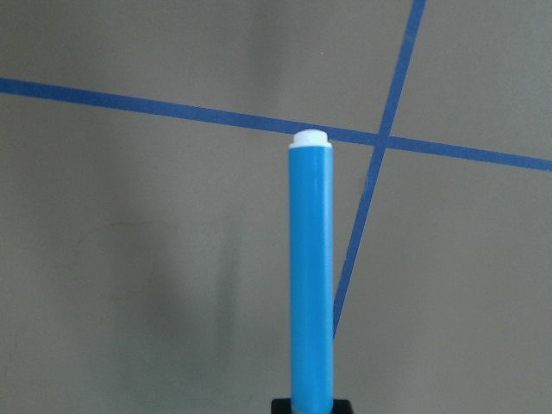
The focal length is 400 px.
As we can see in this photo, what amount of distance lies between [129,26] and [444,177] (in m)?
0.276

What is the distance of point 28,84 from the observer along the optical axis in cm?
26.8

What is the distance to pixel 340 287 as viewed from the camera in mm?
371

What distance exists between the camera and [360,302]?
15.02 inches

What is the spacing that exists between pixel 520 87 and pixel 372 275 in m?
0.204

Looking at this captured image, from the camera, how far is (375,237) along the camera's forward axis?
358 millimetres

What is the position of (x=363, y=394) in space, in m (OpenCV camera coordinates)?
(0.094, 0.203, 0.426)

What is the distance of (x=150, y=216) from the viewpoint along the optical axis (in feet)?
1.037

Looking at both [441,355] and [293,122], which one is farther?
[441,355]

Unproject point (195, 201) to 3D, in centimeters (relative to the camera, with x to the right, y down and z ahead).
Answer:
(-6.4, -0.3, 31.8)

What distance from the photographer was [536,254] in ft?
1.304

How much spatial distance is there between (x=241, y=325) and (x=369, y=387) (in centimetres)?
16.6

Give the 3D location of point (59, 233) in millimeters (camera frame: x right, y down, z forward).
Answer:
(-168, 22, 308)

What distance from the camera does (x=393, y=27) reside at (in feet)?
0.968

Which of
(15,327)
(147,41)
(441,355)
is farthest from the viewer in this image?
(441,355)

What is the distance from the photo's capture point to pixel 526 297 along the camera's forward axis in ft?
1.365

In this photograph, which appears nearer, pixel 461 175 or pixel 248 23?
pixel 248 23

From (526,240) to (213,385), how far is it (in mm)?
338

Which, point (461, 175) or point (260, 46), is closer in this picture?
point (260, 46)

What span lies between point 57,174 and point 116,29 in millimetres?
112

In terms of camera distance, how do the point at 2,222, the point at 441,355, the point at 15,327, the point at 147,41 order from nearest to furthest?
the point at 147,41 < the point at 2,222 < the point at 15,327 < the point at 441,355

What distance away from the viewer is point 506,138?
344 millimetres

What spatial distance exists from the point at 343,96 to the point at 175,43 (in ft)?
0.423
